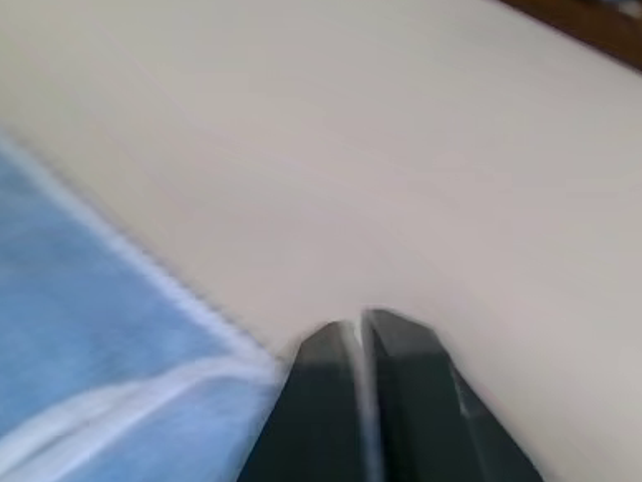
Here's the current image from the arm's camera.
[INFO] viewer distance to point (x=149, y=371) (mm): 191
[INFO] viewer distance to point (x=235, y=328) (mm): 214
[INFO] camera depth of point (x=88, y=444) (mm): 170
